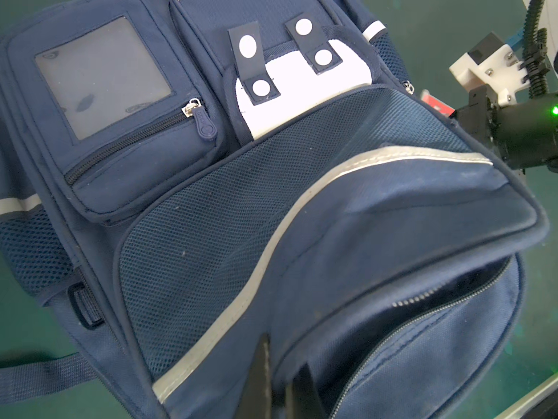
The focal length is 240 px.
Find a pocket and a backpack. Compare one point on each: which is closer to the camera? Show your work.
Pocket: at (124, 123), depth ≈ 19.7 cm
Backpack: at (221, 196), depth ≈ 17.3 cm
Comparison: 17.3 < 19.7
Closer to the camera: backpack
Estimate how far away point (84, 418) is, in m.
0.205
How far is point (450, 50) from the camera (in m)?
0.385
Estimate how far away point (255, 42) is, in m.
0.212
